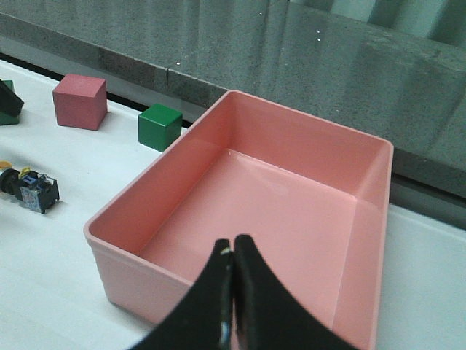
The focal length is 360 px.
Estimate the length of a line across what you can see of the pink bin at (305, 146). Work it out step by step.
Physical size ≈ 25.7 cm
Edge pixels: (115, 196), (385, 231)
Size in the image = √((385 - 115)² + (231 - 196)²) = 272 px
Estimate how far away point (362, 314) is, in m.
0.298
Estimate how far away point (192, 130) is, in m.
0.432
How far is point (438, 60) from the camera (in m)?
0.838
